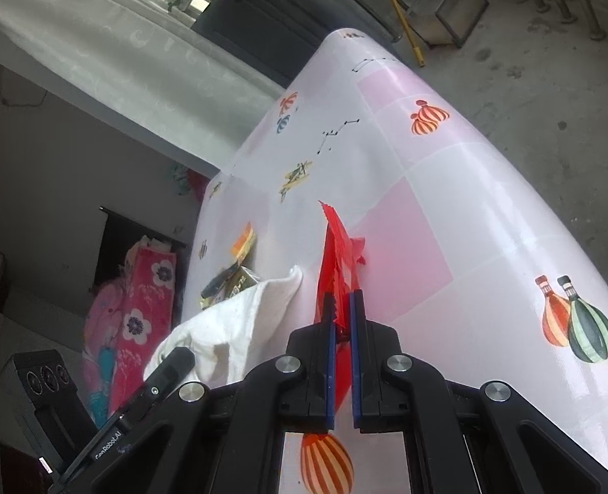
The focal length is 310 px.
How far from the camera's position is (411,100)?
0.269m

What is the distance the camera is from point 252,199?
1.690 ft

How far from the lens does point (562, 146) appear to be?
50.7cm

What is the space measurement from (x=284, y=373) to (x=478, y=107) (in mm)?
966

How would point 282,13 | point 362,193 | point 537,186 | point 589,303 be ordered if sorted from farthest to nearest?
point 282,13 → point 537,186 → point 362,193 → point 589,303

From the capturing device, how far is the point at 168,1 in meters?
1.105

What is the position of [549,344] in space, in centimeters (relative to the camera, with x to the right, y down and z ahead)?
(11.0, 4.8, 10.6)

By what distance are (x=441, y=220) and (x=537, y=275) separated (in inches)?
2.93

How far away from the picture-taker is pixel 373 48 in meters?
0.421

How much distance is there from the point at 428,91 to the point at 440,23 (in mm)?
956

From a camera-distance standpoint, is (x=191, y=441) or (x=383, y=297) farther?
(x=383, y=297)

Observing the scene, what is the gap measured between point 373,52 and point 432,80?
76.6 cm

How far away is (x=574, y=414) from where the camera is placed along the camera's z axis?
83mm

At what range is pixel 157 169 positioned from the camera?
202.4 centimetres

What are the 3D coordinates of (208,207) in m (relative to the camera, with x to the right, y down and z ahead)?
(-0.244, -0.097, 0.766)

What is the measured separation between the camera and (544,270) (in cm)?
12.5

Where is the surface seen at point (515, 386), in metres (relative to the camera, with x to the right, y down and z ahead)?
(0.095, 0.068, 0.112)

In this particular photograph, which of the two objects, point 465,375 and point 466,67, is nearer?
point 465,375

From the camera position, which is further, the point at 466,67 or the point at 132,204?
the point at 132,204

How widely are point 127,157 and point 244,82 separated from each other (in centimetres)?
146.7

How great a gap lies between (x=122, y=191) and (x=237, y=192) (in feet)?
6.704

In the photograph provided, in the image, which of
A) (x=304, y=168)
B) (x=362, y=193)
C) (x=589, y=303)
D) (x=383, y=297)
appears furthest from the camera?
(x=304, y=168)

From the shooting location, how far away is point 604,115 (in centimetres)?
41.3
